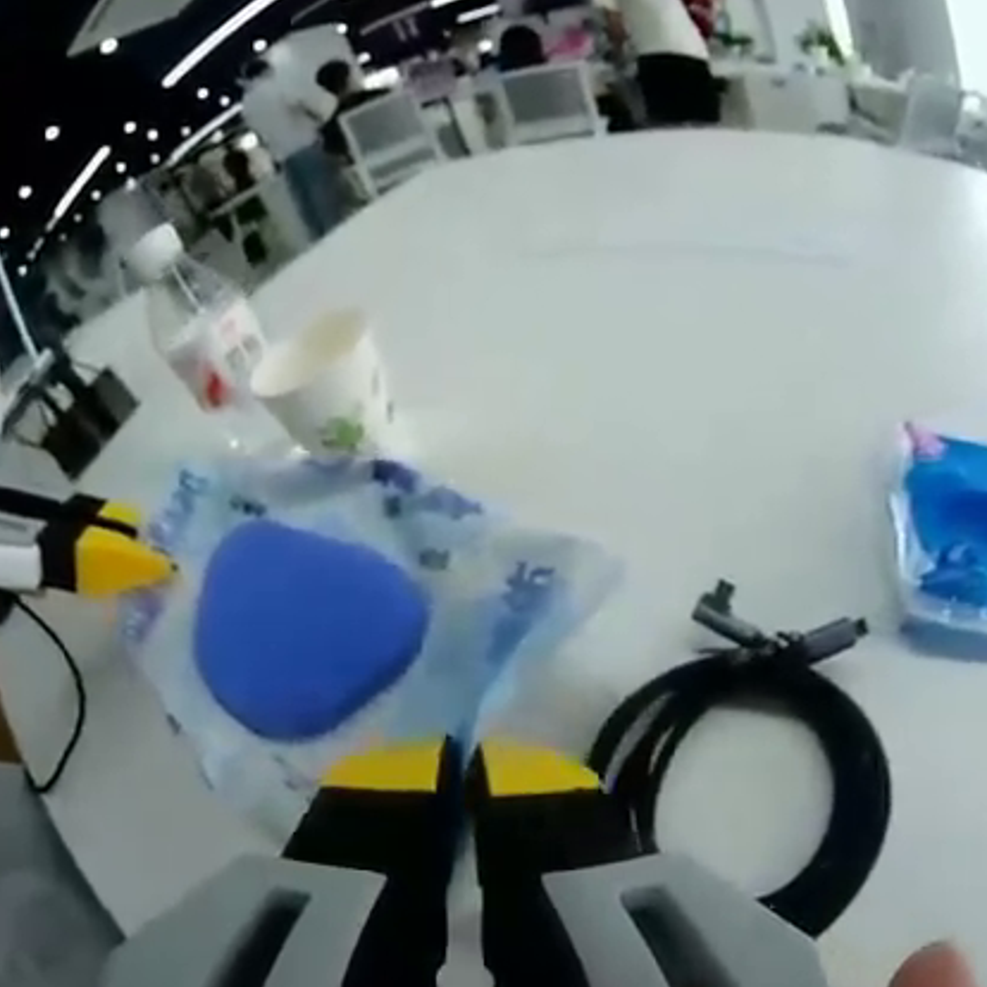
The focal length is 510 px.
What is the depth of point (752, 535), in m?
0.182
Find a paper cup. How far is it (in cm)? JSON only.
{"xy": [320, 382], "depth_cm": 21.8}
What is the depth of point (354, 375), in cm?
22.6
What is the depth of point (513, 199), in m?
0.564
